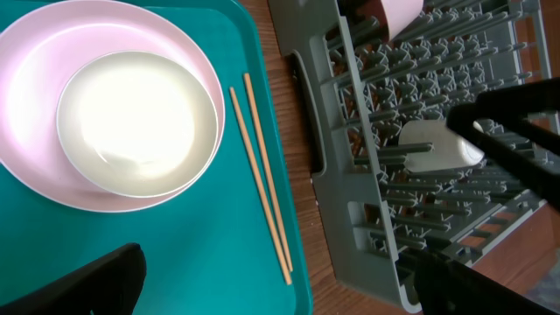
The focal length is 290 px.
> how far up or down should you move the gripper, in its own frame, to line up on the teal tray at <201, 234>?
down by 0.129 meters
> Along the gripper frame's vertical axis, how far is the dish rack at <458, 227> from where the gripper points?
down by 0.195 meters
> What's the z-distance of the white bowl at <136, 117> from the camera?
0.265 meters
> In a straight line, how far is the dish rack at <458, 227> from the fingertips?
0.407 meters
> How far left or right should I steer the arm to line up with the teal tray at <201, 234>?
left by 0.081 meters
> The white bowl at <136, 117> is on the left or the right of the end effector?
left
